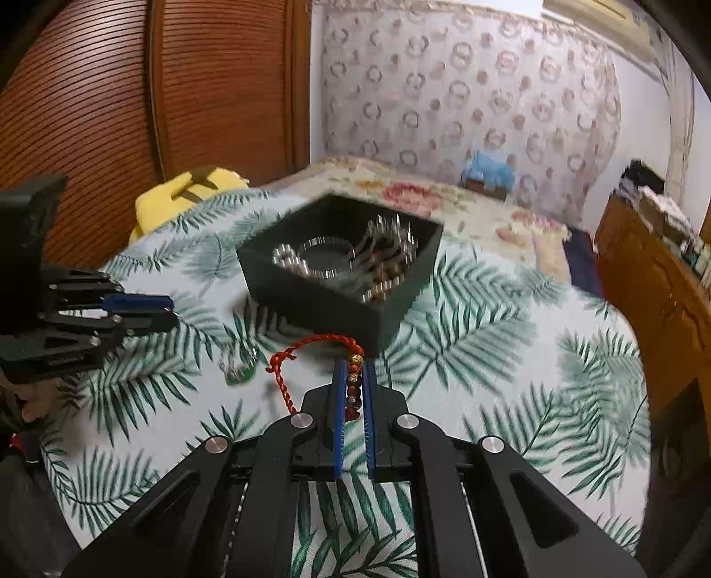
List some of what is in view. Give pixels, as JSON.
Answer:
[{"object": "red cord bracelet", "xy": [311, 345]}]

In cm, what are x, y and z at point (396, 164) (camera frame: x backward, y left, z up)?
(-197.2, -33.5, 107.3)

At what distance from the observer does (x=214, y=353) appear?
19.2 centimetres

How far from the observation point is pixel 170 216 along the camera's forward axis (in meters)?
0.533

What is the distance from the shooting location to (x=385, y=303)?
0.508 ft

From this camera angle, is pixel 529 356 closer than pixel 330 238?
Yes

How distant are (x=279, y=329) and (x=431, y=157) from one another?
2047 mm

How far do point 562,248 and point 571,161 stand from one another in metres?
1.042

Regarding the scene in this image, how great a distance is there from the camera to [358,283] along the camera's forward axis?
24.7cm

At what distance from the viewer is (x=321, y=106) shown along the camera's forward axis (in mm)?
1872

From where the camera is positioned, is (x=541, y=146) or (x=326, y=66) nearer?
(x=541, y=146)

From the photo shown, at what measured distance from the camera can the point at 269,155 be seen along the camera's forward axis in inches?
44.80

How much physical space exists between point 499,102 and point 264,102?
1.527 meters

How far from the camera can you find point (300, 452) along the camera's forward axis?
6.8 centimetres

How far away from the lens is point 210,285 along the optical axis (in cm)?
25.0

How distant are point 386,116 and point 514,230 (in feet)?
4.656

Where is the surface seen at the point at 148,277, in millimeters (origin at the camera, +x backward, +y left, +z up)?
(-260, 247, 27)

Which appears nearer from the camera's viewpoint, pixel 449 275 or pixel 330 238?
pixel 449 275
